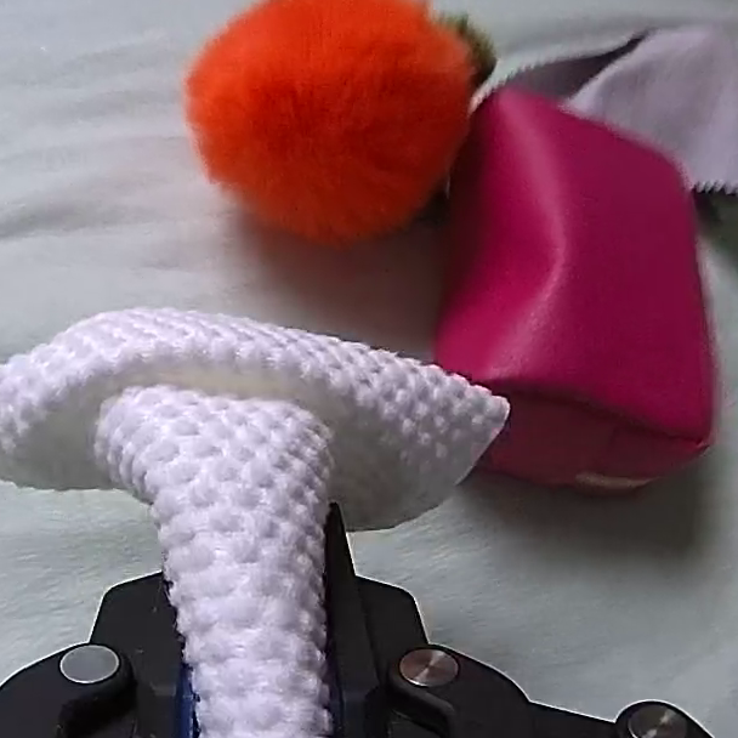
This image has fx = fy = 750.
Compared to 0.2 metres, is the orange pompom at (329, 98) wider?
Nope.
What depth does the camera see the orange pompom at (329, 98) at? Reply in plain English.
I'd say 0.17 metres.
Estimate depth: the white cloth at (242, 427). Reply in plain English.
I'd say 0.10 metres.
